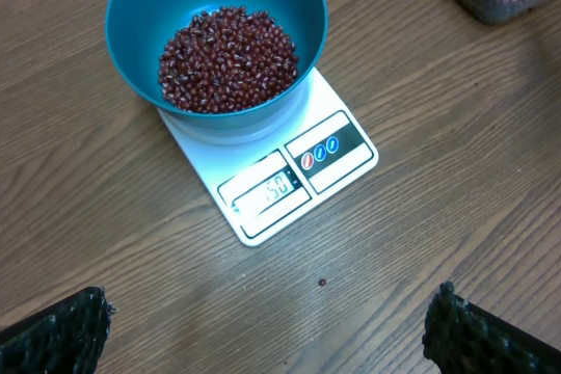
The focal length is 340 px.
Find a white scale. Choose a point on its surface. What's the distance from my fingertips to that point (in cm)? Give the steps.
Where the fingertips would meet: at (269, 307), depth ≈ 9.5 cm
White scale: at (273, 169), depth ≈ 30.8 cm
Ahead = object depth − fingertip depth = 30.8 − 9.5 = 21.3 cm
Right of the fingertips ≈ 0.1 cm
Down from the fingertips ≈ -5.0 cm
Straight-line distance = √(ahead² + right² + down²) = √(21.3² + 0.1² + (-5.0)²) = 21.9 cm
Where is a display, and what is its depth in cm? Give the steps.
Location: (268, 192)
Edges: (239, 211), (289, 180)
Apparent size = √((289 − 239)² + (211 − 180)²) = 59 px
True size ≈ 5.2 cm
Depth = focal length × true size / apparent size = 340 × 5.2 / 59 = 30.0 cm
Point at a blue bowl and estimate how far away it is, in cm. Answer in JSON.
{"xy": [143, 21], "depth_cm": 28.4}
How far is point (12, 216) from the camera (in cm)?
31.4
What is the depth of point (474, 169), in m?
0.330
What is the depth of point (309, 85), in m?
0.324
